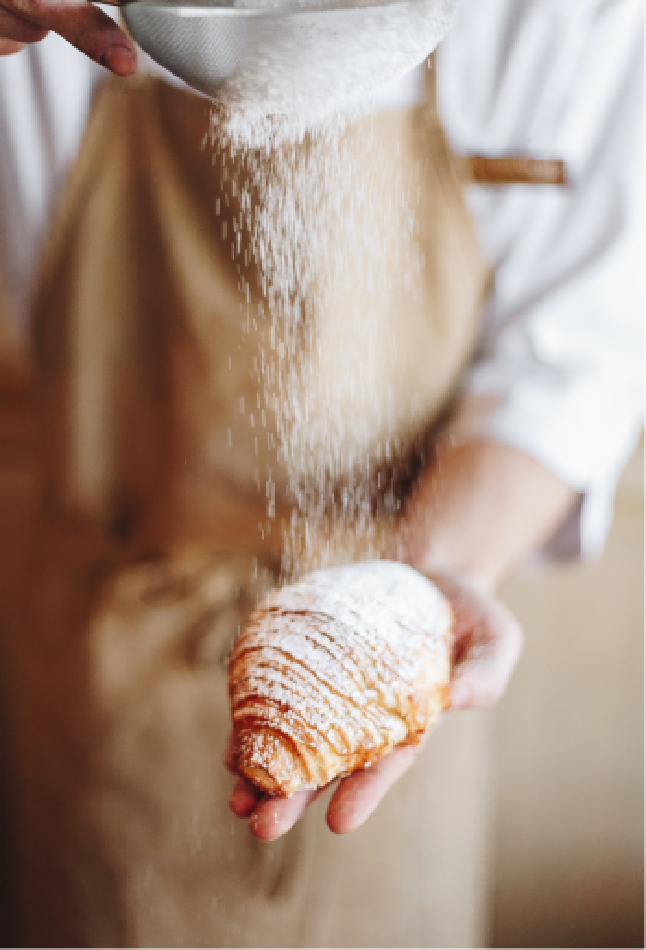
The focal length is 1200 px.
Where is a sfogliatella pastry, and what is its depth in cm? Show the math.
Location: (338, 674)
Endpoints: (239, 768), (432, 585)
Size in pixels = √((432 − 239)² + (768 − 585)²) = 266 px
True size ≈ 12.0 cm
Distance from the camera = focal length × true size ÷ size in pixels = 1200 × 12.0 ÷ 266 = 54.1 cm
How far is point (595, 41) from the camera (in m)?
0.683
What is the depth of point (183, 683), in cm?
66.4
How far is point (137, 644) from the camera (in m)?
0.670
